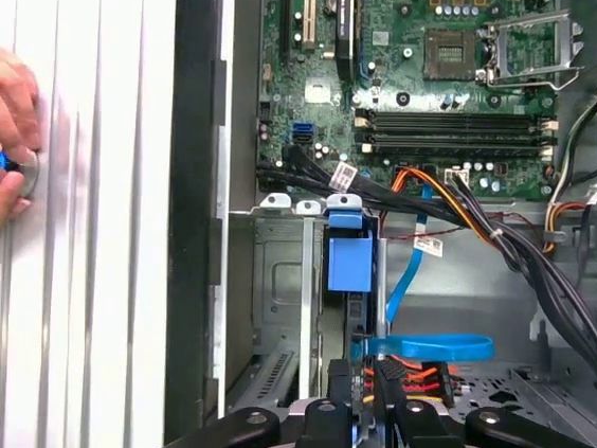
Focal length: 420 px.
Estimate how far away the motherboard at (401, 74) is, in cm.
34.9
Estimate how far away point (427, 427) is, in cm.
10.4
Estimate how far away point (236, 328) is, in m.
0.302
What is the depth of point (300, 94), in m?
0.356
